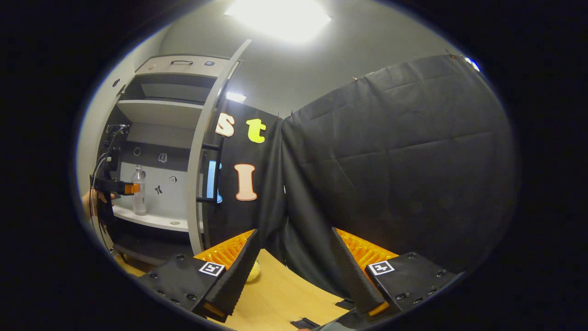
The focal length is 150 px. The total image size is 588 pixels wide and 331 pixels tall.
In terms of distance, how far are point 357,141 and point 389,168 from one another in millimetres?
233

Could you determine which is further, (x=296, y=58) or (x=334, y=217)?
(x=296, y=58)

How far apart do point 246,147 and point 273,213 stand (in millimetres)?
598

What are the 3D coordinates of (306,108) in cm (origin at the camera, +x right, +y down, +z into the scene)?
(9.0, -53.5, 105.6)

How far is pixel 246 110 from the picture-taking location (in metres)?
1.088

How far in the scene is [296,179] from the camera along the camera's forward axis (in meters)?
1.063

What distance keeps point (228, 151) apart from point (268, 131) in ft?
1.405

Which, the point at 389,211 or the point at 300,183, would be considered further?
the point at 300,183

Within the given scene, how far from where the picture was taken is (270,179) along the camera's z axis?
1137 millimetres

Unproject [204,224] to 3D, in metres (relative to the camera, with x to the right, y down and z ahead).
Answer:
(-0.255, 0.175, 0.329)

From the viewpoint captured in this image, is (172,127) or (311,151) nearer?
(172,127)

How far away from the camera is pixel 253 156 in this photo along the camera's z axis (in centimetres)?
108.5

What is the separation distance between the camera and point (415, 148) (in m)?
0.455

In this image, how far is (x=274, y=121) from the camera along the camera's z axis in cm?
127.8

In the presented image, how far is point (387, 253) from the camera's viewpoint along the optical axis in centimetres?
8.0

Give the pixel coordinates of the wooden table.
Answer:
[280, 299]

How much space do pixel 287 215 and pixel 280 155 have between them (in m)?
0.561

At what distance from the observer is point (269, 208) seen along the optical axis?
1.082 meters
